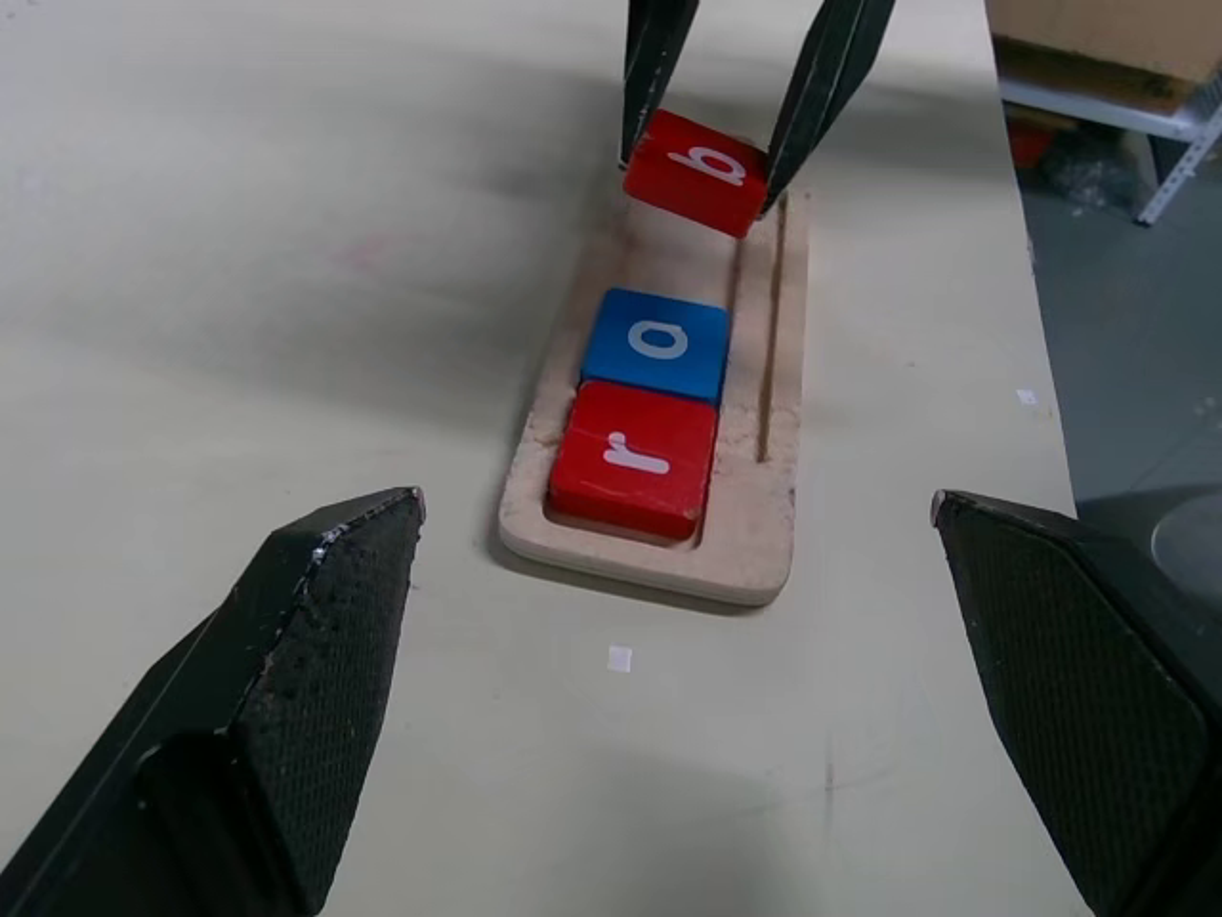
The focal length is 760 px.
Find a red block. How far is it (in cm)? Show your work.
Position in the image: (690, 170)
Edge pixels: (636, 148), (764, 199)
Size in the image = √((764 − 636)² + (199 − 148)²) = 138 px
True size ≈ 2.8 cm
Distance = focal length × true size / size in the image = 760 × 2.8 / 138 = 15.4 cm
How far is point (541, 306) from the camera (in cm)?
19.4
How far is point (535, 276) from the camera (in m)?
0.201
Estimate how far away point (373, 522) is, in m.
0.086
